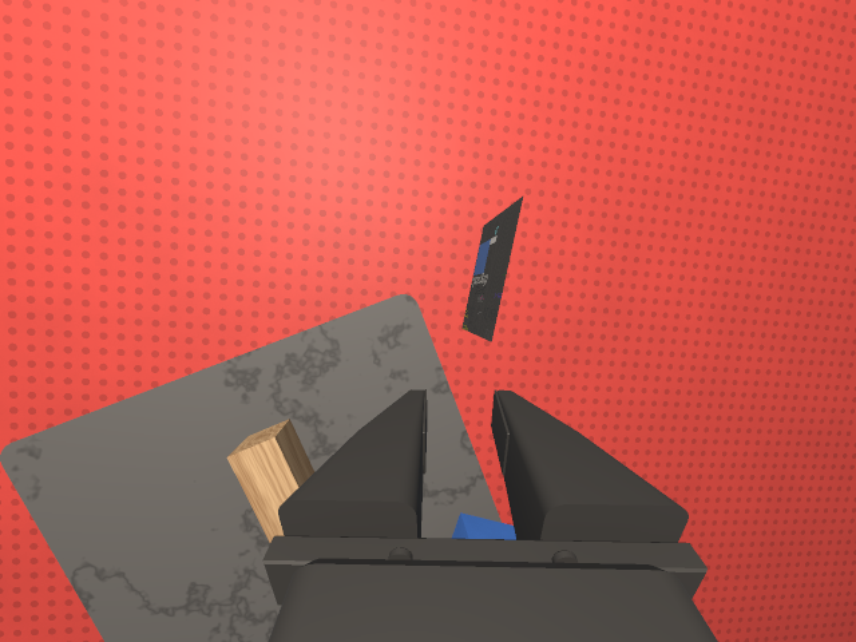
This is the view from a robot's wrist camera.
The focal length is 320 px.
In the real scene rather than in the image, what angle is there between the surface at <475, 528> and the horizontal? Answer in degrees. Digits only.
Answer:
90
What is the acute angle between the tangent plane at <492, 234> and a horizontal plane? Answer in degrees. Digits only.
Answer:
90
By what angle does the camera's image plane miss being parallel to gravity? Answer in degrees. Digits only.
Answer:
82
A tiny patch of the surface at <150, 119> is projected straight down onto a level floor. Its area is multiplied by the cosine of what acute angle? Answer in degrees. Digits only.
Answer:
0
